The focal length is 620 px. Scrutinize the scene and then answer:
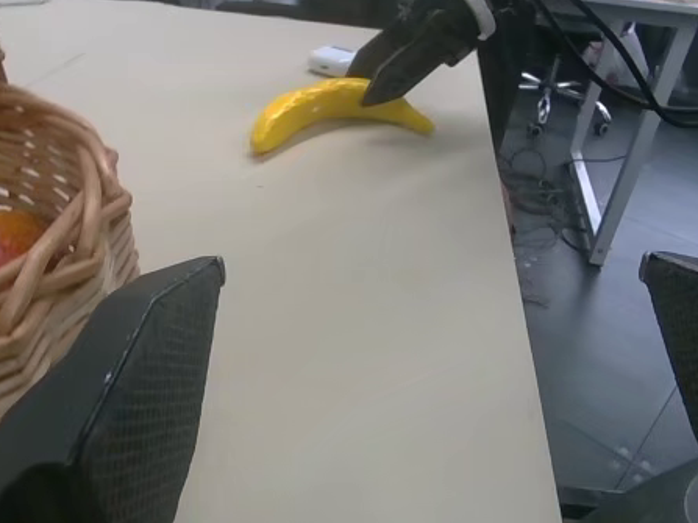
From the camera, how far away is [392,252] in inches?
14.14

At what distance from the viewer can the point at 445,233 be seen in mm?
385

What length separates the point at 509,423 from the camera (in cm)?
26.1

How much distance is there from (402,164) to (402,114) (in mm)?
58

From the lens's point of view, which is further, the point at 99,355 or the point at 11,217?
the point at 11,217

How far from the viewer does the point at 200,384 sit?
0.303 ft

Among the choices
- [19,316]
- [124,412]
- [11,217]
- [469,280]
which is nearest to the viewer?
[124,412]

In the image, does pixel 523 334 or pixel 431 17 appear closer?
pixel 523 334

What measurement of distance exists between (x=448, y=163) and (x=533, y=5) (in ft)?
0.428

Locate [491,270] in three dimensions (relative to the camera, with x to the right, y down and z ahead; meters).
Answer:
(0.082, 0.005, 0.354)

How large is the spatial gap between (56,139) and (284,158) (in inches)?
9.34

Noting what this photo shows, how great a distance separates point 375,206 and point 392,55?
130mm

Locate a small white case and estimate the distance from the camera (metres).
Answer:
(330, 60), 0.587 metres

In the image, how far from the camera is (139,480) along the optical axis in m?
0.068

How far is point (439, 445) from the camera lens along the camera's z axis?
24.8 centimetres

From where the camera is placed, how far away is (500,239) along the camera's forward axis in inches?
15.09

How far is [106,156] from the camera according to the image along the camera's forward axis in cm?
19.0

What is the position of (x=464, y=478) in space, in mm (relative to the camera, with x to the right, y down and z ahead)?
(44, 82, 236)
